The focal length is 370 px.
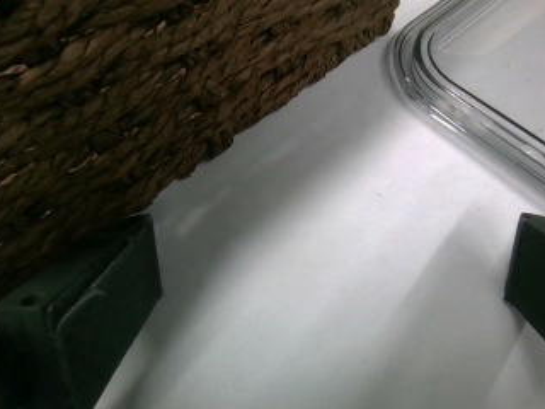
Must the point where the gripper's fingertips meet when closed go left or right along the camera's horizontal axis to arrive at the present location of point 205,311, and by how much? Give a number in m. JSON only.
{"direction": "left", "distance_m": 0.034}

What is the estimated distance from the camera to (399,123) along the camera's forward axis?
0.383 ft

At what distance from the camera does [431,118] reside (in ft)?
0.384

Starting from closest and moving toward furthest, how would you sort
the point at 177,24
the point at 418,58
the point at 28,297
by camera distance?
the point at 28,297, the point at 177,24, the point at 418,58

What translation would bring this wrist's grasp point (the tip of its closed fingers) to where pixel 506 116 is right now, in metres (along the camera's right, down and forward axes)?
(0.060, -0.036, 0.003)

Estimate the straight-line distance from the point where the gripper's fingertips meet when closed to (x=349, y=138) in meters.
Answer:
0.029

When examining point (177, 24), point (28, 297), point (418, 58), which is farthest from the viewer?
point (418, 58)

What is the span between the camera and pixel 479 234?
0.098m

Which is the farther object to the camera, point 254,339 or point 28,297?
point 254,339

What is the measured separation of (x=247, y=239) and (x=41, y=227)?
0.048m

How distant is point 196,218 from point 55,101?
0.147ft

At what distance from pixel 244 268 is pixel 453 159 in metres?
0.071

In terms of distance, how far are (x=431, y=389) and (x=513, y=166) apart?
0.070 metres

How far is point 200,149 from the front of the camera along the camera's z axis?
104 millimetres

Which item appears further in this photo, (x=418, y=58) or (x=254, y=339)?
(x=418, y=58)

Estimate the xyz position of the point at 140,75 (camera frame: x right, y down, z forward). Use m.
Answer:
(-0.028, -0.028, 0.081)

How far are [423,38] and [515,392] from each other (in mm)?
117

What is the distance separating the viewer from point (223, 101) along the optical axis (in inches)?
3.94

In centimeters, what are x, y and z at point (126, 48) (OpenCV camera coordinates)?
(-2.9, -3.1, 7.6)

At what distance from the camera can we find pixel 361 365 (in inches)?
3.37

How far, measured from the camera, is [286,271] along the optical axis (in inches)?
3.83

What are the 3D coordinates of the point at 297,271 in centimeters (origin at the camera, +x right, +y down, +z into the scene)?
(0.7, 1.8, 9.7)

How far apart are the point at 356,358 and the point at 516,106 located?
0.098 m

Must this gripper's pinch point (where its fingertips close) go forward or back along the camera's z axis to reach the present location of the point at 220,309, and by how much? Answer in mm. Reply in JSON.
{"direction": "back", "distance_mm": 19}

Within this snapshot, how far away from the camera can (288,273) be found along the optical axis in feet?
0.318

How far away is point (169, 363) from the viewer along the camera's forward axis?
89mm
